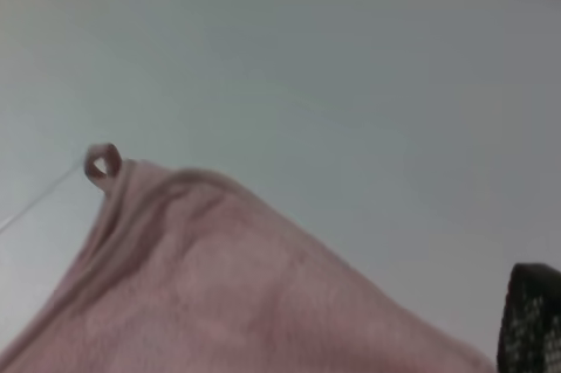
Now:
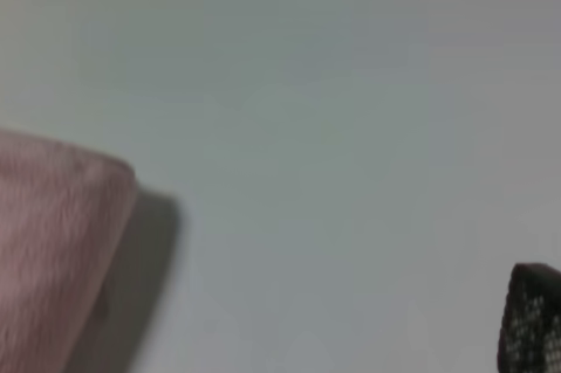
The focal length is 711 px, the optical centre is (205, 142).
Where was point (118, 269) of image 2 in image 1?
out of view
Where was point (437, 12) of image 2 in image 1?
out of view
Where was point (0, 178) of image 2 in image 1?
out of view
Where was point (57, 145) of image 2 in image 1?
[477, 365]
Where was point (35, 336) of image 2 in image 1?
out of view
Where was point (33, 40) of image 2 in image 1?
[410, 150]
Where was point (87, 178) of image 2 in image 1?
out of view
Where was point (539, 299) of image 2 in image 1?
on the gripper
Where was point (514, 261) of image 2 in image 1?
out of view
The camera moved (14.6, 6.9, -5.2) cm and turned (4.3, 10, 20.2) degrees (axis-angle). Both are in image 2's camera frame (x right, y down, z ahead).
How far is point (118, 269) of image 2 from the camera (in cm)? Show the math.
Match in image 1: out of view, so can't triangulate
Estimated depth: about 34.7 cm
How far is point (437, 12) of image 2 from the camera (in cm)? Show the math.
Match in image 1: out of view, so can't triangulate
Estimated depth: about 41.9 cm
